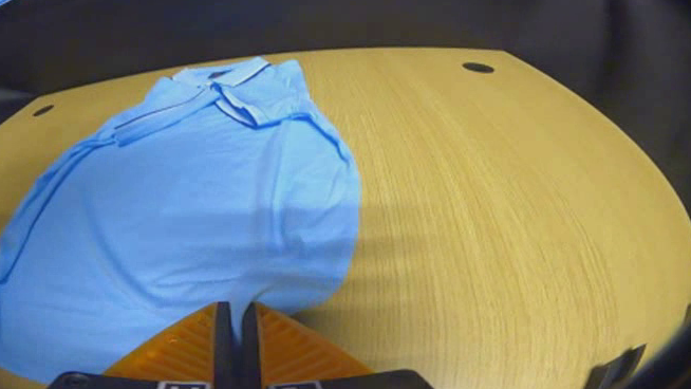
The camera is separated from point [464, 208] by 265 mm.
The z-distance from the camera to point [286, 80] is 474 mm.
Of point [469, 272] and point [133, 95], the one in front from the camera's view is point [469, 272].
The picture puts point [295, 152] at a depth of 321 mm.
